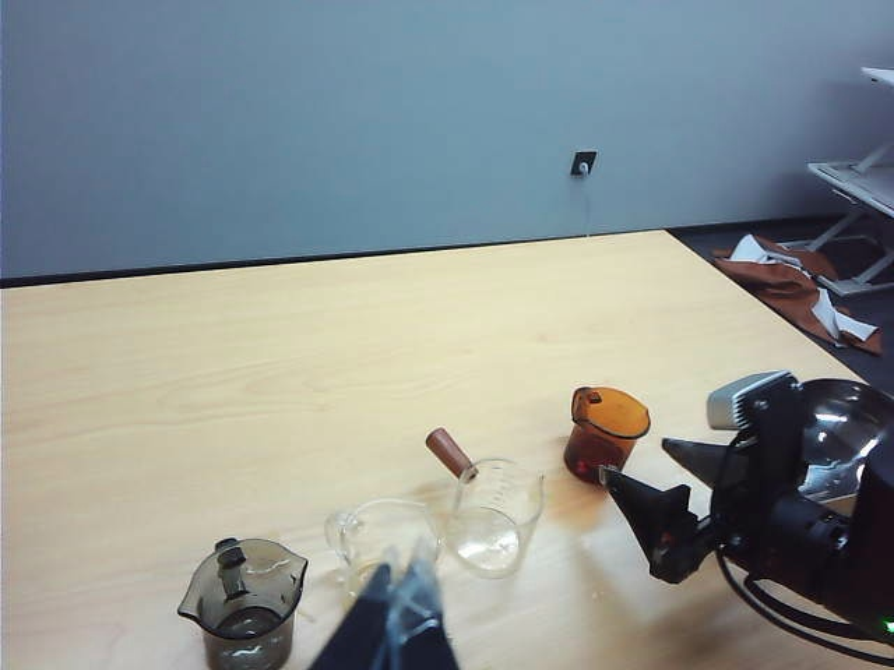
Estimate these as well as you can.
### Determine how far the end effector tips are from the cup at (497,503).
1: 10.9 in 2: 4.9 in 3: 16.2 in 4: 7.3 in
3

